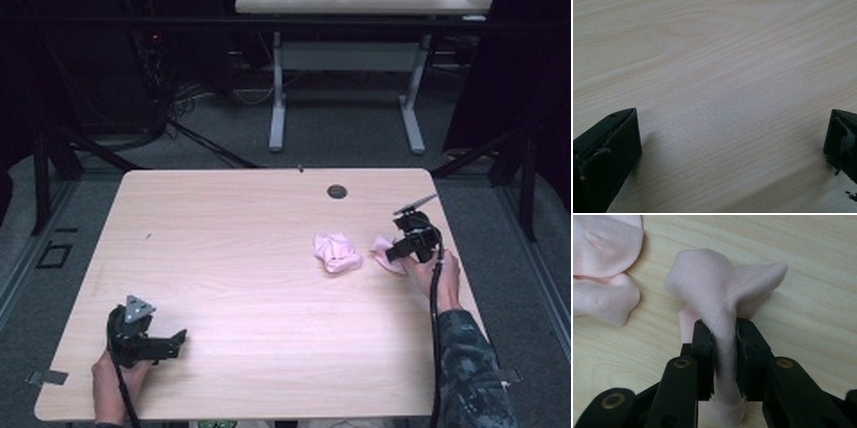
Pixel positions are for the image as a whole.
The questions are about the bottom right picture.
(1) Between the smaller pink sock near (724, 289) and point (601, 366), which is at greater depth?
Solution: Point (601, 366).
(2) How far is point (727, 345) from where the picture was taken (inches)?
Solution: 3.3 inches.
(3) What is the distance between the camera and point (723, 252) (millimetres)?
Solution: 127 millimetres.
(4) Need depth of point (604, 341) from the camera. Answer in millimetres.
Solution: 128 millimetres.
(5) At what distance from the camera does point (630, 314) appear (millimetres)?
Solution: 128 millimetres.
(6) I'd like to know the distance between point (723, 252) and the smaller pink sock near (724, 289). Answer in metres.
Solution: 0.049 metres.
